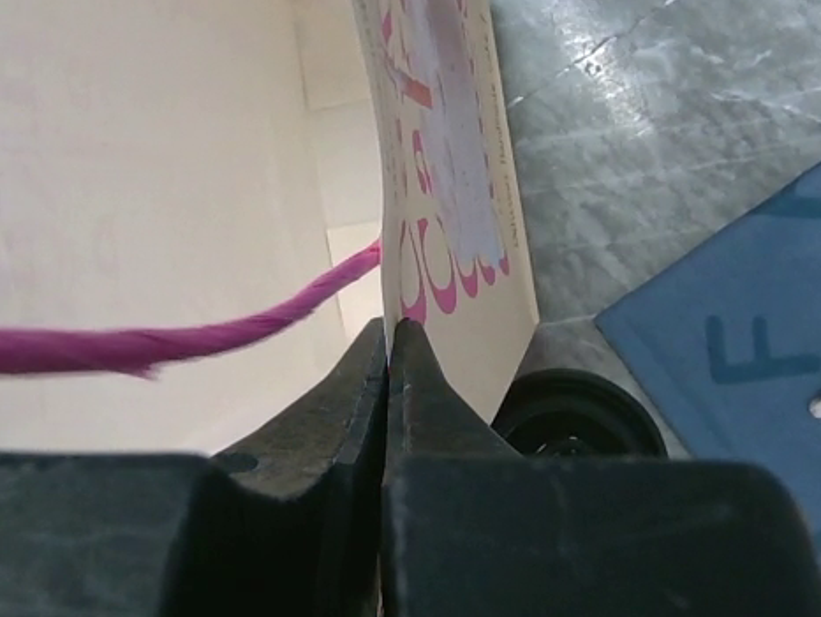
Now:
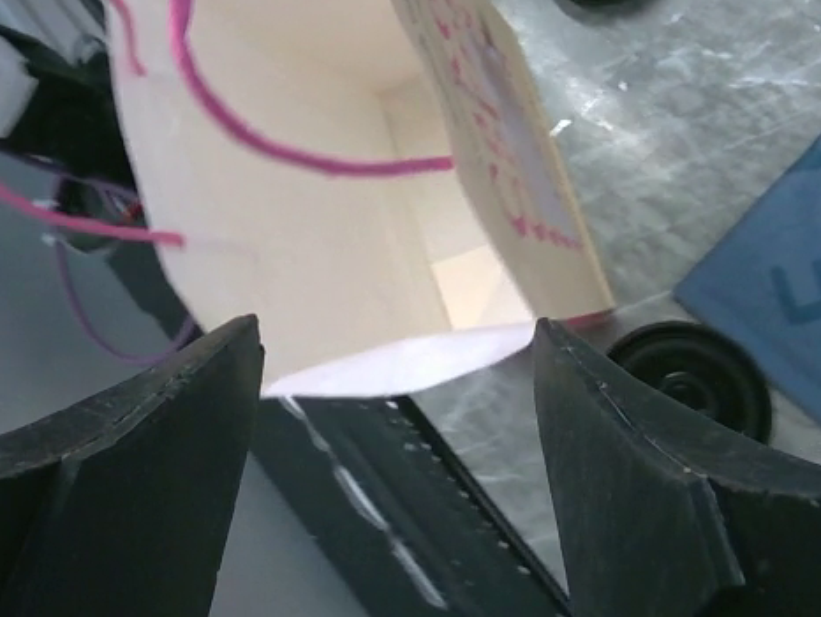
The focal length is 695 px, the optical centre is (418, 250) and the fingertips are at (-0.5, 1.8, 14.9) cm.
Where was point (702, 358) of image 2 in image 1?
[596, 424]
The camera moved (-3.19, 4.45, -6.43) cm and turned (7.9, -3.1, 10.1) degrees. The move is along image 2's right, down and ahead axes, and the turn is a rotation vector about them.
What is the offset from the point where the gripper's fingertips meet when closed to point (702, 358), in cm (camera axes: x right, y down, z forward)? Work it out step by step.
Match in image 1: (596, 424)
Lens distortion: small
Without the rotation = (596, 424) rotated by (-7.9, 3.1, -10.1) degrees = (684, 493)
Disparity in y = 493 - 358 = 135 px
Pixels from centre = 493 - 250 = 243 px
Depth = (focal length × move down - pixels from centre × move ahead) / disparity = (695 × 4.45 - 243 × (-6.43)) / 135 = (3092.75 - (-1562.49)) / 135 = 4655.24 / 135 = 34.5 cm
Right of the camera = (x - centre x) × depth / focal length = (702 - 418) × 34.5 / 695 = 14.1 cm
Down from the camera = (y - centre y) × depth / focal length = (358 - 250) × 34.5 / 695 = 5.4 cm
From the fingertips = (right, down, depth) - fingertips = (14.1, 5.4, 34.5) - (-0.5, 1.8, 14.9) = (14.6, 3.6, 19.6) cm
Is that point where the fingertips would close? no
